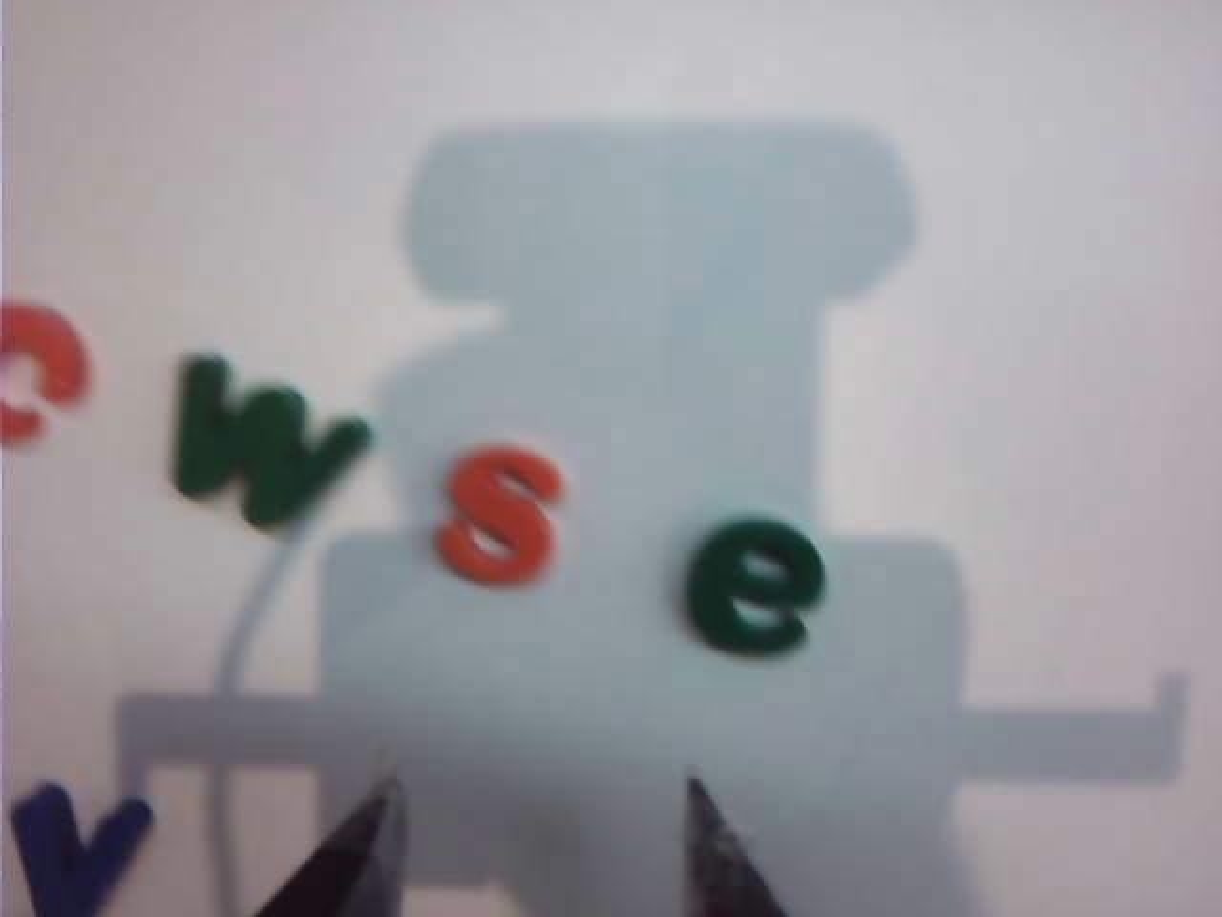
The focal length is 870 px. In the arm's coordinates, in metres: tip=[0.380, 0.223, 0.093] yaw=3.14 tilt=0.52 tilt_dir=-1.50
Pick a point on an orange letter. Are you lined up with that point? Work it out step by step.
Orange letter: pixel (489, 505)
Where the gripper would land: (587, 656)
Gap right in the image ≈ -0.017 m
Gap up in the image ≈ 0.027 m
Image right, in the arm's axes = (cos(yaw), sin(yaw)) = (cos(3.14), sin(3.14)) = (-1.000, 0.002)
Image up, in the arm's axes = (-sin(yaw), cos(yaw)) = (-0.002, -1.000)
Move = gap right × image right + gap up × image up = -0.017 × (-1.000, 0.002) + 0.027 × (-0.002, -1.000) = (0.017, -0.027) m
New position = tip + move = (0.380, 0.223) + (0.017, -0.027) = (0.397, 0.196) m
Distance to move = √(0.017² + (-0.027)²) = 0.032 m
Lined up (within 0.02 m)? 0.032 ≥ 0.02, so no
